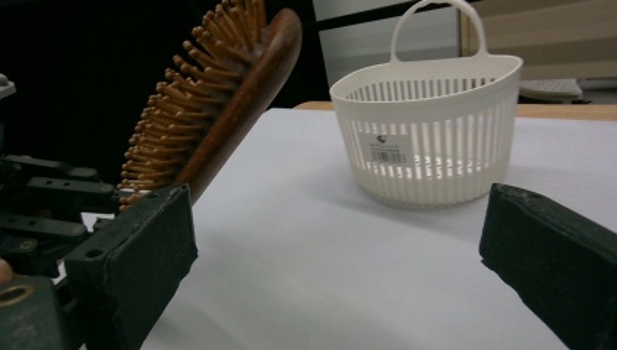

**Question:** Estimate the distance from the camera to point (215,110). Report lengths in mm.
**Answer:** 138

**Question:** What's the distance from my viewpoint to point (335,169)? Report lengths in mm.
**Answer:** 381

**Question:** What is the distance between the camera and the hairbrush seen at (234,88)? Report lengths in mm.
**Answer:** 134

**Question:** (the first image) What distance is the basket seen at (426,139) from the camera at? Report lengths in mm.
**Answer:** 239

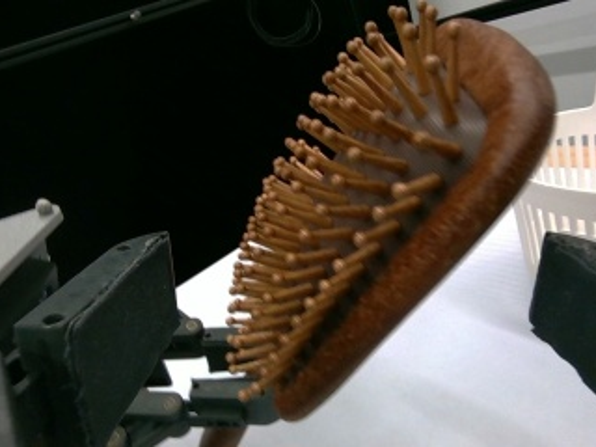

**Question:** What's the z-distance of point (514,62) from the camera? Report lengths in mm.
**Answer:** 79

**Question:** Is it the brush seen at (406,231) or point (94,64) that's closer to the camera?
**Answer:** brush seen at (406,231)

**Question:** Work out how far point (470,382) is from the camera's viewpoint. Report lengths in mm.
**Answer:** 237

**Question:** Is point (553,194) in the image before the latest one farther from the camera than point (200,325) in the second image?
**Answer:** yes

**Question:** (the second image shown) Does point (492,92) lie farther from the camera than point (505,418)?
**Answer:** no

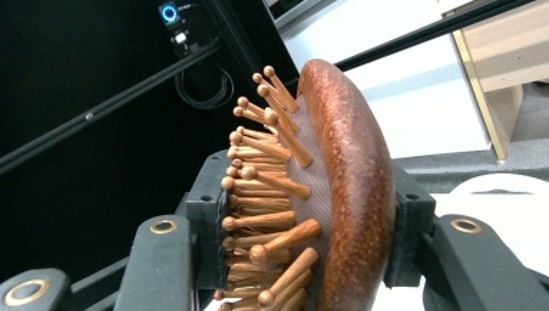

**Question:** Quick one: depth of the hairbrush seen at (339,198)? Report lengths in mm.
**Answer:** 70

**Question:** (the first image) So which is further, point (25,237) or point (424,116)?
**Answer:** point (424,116)

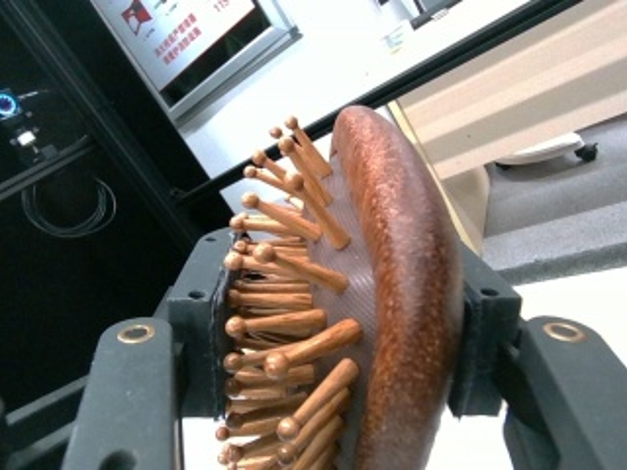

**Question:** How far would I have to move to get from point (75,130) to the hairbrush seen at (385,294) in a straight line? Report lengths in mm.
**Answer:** 1479

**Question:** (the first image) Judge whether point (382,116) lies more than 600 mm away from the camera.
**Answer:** no

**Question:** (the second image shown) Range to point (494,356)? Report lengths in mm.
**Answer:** 247

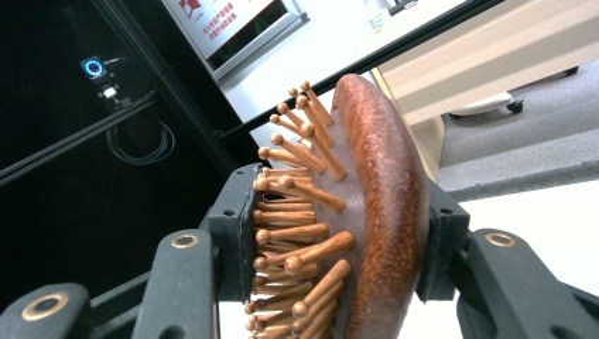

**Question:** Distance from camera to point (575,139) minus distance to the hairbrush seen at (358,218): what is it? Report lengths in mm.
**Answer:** 1069

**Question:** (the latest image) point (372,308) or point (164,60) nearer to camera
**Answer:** point (372,308)

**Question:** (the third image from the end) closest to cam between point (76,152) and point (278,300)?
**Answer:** point (278,300)

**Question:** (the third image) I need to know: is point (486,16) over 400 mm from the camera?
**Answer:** yes

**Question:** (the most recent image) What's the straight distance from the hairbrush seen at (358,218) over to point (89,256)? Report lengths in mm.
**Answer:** 1362

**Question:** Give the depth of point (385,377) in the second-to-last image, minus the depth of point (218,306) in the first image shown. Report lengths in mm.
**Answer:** -171

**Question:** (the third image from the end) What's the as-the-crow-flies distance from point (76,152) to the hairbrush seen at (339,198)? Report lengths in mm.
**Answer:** 1255

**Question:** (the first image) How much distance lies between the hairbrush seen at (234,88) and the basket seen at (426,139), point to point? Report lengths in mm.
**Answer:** 160

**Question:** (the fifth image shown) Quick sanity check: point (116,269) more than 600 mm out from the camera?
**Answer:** yes

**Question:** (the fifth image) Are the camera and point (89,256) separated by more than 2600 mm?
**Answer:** no

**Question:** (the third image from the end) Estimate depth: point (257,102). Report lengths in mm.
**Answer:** 1494

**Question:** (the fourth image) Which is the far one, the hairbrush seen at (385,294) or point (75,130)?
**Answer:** point (75,130)

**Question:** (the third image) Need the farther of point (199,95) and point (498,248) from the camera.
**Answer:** point (199,95)

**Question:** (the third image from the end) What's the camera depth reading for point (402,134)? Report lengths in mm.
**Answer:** 1496

